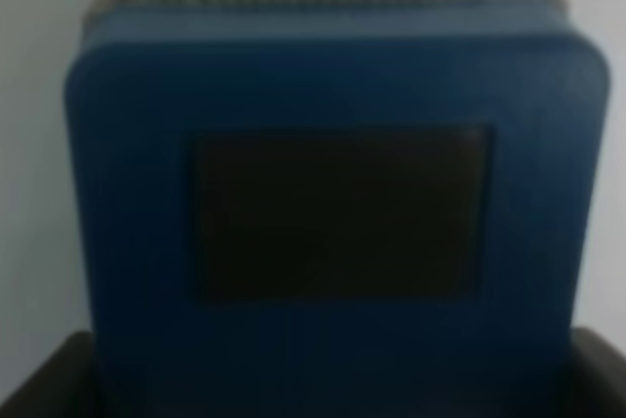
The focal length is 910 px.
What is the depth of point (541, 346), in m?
0.100
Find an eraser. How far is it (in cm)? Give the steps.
Pixel: (336, 277)
Opposite edges: (84, 254), (580, 254)
Size in the image = 580 - 84 = 496 px
True size: about 5.2 cm
Distance from the camera = focal length * true size / size in the image = 910 * 5.2 / 496 = 9.5 cm
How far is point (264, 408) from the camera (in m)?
0.102
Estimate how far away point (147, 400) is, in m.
0.102
